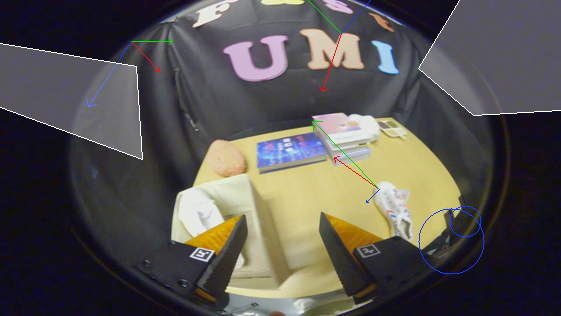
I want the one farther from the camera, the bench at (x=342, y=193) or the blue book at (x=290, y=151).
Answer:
Seen from the camera, of the bench at (x=342, y=193) and the blue book at (x=290, y=151) the further one is the blue book.
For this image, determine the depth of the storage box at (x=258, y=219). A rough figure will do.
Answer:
The storage box at (x=258, y=219) is at a depth of 9 in.
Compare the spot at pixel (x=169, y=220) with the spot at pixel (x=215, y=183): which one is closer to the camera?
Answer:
In this photo, of the spot at pixel (x=169, y=220) and the spot at pixel (x=215, y=183), the one closer to the camera is the spot at pixel (x=215, y=183).
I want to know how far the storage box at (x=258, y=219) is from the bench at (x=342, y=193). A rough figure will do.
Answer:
The vector from the storage box at (x=258, y=219) to the bench at (x=342, y=193) has a length of 12 in.
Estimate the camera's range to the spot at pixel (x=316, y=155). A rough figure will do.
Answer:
Measured from the camera, the spot at pixel (x=316, y=155) is 20 in away.
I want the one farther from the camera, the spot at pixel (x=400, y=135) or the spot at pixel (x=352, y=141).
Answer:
In terms of distance to the camera, between the spot at pixel (x=400, y=135) and the spot at pixel (x=352, y=141) the larger belongs to the spot at pixel (x=400, y=135).
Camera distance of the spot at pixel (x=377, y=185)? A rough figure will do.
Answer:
Seen from the camera, the spot at pixel (x=377, y=185) lies at a depth of 15 in.
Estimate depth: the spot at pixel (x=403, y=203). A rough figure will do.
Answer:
The camera is separated from the spot at pixel (x=403, y=203) by 11 in.
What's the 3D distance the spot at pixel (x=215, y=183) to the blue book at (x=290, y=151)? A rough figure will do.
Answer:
In the real scene, the spot at pixel (x=215, y=183) and the blue book at (x=290, y=151) are separated by 13 in, point to point.
